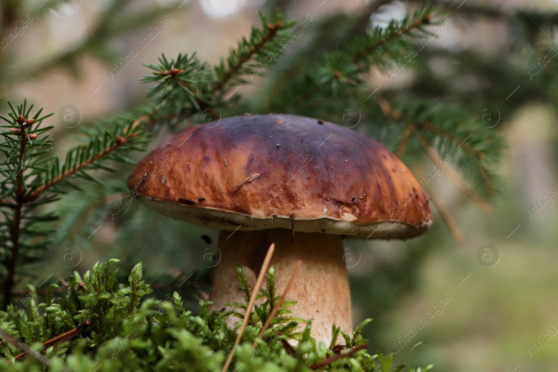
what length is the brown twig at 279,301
about 3.1 cm
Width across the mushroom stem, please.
about 4.7 cm
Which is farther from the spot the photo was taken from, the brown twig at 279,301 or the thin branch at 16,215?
the thin branch
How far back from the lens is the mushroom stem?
about 17.4 cm
